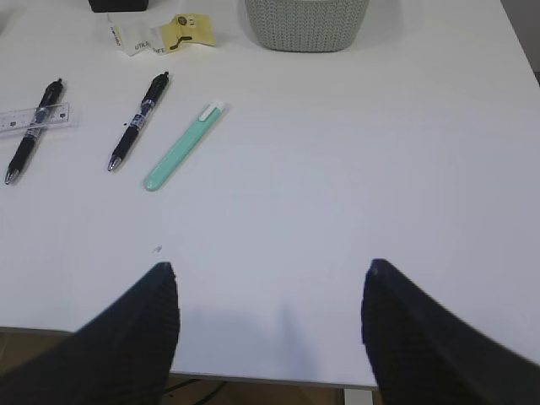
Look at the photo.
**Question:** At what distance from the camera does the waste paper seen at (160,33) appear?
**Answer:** 497 mm

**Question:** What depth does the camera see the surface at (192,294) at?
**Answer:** 336 mm

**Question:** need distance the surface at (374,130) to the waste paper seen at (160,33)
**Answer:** 277 mm

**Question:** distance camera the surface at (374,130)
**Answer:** 433 mm

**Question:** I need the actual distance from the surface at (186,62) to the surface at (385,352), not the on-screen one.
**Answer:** 463 mm

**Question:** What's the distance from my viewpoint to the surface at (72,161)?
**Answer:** 418 mm

